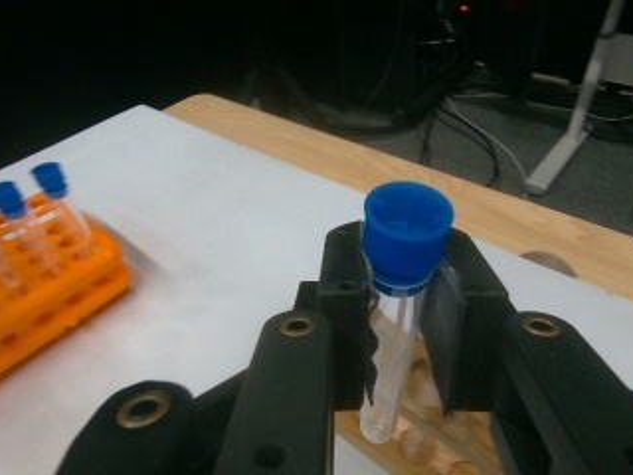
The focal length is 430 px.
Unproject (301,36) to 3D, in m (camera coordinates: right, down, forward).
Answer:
(-0.049, -0.695, 1.491)

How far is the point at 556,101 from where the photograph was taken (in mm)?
1776

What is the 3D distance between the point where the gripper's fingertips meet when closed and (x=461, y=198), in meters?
0.345

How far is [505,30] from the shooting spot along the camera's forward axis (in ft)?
5.258

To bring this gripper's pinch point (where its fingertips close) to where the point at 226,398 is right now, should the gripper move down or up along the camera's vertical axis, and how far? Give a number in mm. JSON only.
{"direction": "down", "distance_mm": 18}

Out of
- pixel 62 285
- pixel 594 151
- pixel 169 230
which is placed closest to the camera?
pixel 62 285

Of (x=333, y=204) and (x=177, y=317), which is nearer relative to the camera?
(x=177, y=317)

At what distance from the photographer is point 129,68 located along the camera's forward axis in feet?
4.112

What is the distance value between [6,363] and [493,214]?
40.2 cm

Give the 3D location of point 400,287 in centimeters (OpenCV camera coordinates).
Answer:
(1.7, 1.0, 8.3)

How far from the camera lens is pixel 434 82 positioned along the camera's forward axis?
175.0cm

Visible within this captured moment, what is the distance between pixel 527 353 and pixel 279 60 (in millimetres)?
1633

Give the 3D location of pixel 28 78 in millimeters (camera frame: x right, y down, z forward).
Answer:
(-656, -365, 1034)

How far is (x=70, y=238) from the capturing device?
34.0 centimetres

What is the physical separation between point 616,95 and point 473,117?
0.642 meters

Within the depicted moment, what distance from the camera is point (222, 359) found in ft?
0.980

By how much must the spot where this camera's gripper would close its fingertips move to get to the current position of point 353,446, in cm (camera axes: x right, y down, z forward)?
(0.3, 11.3, 13.3)

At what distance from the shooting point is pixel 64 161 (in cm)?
52.0

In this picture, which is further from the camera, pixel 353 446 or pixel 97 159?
pixel 97 159

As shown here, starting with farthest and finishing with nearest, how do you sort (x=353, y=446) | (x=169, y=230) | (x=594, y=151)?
1. (x=594, y=151)
2. (x=169, y=230)
3. (x=353, y=446)

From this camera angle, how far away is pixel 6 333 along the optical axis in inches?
11.35

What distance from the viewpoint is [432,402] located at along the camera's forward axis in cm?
16.9

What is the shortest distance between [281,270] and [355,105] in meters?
1.383

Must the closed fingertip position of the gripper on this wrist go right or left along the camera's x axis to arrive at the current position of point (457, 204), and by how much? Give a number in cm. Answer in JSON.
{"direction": "right", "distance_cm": 12.4}

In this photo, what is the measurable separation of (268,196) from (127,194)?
0.485 ft

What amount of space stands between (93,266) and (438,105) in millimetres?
1740

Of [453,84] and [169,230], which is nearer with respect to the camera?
[169,230]
